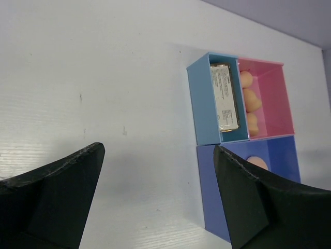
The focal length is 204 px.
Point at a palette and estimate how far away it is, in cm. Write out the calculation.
Pixel: (224, 97)
Opposite edges: (219, 64), (230, 131)
Apparent size = √((230 - 219)² + (131 - 64)²) = 68 px
Physical size ≈ 12.9 cm
Depth = focal length × physical size / apparent size = 204 × 12.9 / 68 = 38.7 cm
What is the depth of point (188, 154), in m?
0.404
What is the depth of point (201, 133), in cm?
39.7
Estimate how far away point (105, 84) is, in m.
0.346
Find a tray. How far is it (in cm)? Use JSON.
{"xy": [199, 103], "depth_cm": 39.8}
